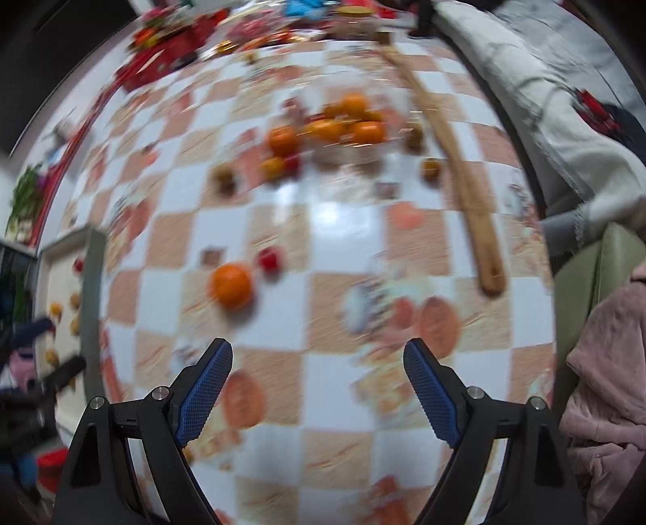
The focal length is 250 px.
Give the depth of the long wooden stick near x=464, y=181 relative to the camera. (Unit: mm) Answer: 208 mm.
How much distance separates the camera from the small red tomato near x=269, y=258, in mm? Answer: 204 mm.
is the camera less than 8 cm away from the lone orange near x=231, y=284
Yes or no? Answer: No.
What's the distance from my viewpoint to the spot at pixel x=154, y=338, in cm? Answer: 21.5 cm.
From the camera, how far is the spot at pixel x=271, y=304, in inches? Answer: 8.3 in.
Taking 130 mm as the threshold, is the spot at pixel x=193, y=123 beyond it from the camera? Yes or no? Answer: Yes.
